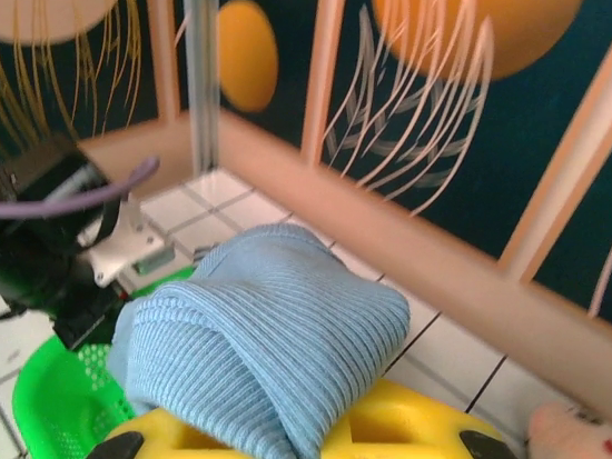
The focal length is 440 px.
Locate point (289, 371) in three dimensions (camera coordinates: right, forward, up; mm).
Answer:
(-2, 65, -21)

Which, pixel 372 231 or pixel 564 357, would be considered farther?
pixel 372 231

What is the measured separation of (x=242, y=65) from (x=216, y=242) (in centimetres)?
30.7

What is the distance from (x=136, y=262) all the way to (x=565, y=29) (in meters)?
0.463

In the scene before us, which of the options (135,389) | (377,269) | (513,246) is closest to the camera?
(135,389)

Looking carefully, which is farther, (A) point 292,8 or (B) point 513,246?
(A) point 292,8

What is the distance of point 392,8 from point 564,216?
12.27 inches

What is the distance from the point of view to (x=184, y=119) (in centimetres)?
83.2

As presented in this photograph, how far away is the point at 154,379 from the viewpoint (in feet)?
0.231

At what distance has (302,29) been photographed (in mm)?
627

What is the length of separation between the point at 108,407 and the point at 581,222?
54.4 cm

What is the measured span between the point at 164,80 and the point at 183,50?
0.062 metres

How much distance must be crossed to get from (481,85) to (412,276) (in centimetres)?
29.8

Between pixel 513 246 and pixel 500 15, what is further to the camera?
pixel 513 246

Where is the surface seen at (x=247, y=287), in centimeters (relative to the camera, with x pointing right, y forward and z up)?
(-1.1, 7.9, -1.0)

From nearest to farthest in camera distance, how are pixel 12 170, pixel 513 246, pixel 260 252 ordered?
pixel 260 252 → pixel 12 170 → pixel 513 246

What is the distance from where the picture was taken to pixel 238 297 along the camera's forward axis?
7.5 cm

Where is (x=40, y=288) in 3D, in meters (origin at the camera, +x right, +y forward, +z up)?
(-0.209, 0.335, -0.046)

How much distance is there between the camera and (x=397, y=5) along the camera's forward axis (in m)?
0.518

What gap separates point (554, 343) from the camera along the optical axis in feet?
1.842

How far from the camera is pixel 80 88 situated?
2.152ft

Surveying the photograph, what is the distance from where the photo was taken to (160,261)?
17.06 inches

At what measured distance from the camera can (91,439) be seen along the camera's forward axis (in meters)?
0.427
